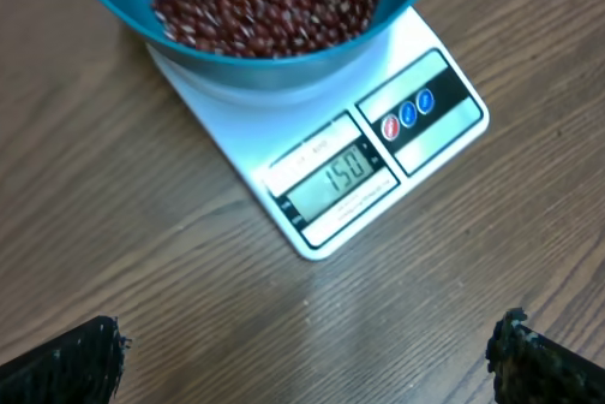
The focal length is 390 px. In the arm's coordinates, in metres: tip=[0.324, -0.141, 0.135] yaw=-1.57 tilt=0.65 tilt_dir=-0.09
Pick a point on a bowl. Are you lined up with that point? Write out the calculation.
Bowl: at (275, 63)
Where the gripper would land if lowered straight down: (293, 302)
Gap right in the picture ≈ -0.012 m
Gap up in the picture ≈ 0.095 m
Picture right, in the arm's axes = (cos(yaw), sin(yaw)) = (cos(-1.57), sin(-1.57)) = (0.001, -1.000)
Picture up, in the arm's axes = (-sin(yaw), cos(yaw)) = (1.000, 0.001)
Move = gap right · picture right + gap up · picture up = -0.012 · (0.001, -1.000) + 0.095 · (1.000, 0.001) = (0.095, 0.012) m
Target = tip + move = (0.324, -0.141) + (0.095, 0.012) = (0.419, -0.129) m
Distance to move = √(0.095² + 0.012²) = 0.096 m
Lined up (within 0.02 m)? 0.096 ≥ 0.02, so no
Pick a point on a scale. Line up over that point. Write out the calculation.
Scale: at (431, 128)
Where the gripper would land if lowered straight down: (293, 302)
Gap right in the picture ≈ 0.082 m
Gap up in the picture ≈ 0.107 m
Picture right, in the arm's axes = (cos(yaw), sin(yaw)) = (cos(-1.57), sin(-1.57)) = (0.001, -1.000)
Picture up, in the arm's axes = (-sin(yaw), cos(yaw)) = (1.000, 0.001)
Move = gap right · picture right + gap up · picture up = 0.082 · (0.001, -1.000) + 0.107 · (1.000, 0.001) = (0.107, -0.082) m
Target = tip + move = (0.324, -0.141) + (0.107, -0.082) = (0.431, -0.223) m
Distance to move = √(0.107² + (-0.082)²) = 0.135 m
Already lined up (within 0.02 m)? 0.135 ≥ 0.02, so no
